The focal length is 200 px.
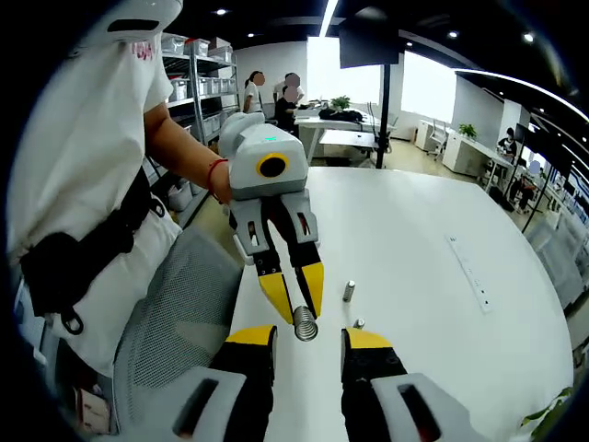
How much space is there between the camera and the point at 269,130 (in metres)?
0.159

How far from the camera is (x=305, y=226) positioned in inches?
7.57

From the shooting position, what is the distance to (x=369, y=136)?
999 millimetres

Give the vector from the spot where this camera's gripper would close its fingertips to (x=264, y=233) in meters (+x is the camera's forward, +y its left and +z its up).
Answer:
(0.053, 0.040, 0.064)

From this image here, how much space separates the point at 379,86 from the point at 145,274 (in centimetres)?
493.0

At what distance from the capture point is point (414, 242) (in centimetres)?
48.0

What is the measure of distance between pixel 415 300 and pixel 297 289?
255 mm

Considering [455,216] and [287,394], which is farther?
[455,216]

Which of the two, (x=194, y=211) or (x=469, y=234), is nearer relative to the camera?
(x=469, y=234)

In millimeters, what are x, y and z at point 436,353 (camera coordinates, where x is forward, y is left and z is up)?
(258, -256, -225)

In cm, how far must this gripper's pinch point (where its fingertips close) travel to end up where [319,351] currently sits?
21.7

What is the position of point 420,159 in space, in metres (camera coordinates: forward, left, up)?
(3.201, -2.348, 1.518)

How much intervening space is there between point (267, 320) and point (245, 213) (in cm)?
23.8

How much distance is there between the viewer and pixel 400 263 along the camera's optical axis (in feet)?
1.405

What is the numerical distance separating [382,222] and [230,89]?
3.068 meters

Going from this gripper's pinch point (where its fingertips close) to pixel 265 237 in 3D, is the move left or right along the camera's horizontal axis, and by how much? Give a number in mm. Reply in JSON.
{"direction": "left", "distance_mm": 38}

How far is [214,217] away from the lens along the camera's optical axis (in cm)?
180.6

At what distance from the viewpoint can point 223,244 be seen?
1.539 metres

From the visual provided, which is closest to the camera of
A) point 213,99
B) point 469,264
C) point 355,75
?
point 469,264

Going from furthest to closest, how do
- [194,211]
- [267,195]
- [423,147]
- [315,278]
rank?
[423,147] > [194,211] > [267,195] > [315,278]

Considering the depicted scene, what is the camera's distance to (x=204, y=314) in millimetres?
322

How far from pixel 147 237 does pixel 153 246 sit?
0.017 meters

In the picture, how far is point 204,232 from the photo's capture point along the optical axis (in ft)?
1.181

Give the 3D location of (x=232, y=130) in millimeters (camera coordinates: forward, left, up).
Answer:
(149, 63, 94)

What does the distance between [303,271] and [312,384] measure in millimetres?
224

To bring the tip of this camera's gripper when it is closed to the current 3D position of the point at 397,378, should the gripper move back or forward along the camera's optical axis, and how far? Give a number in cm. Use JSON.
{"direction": "back", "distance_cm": 7.2}

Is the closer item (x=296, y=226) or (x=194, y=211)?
(x=296, y=226)
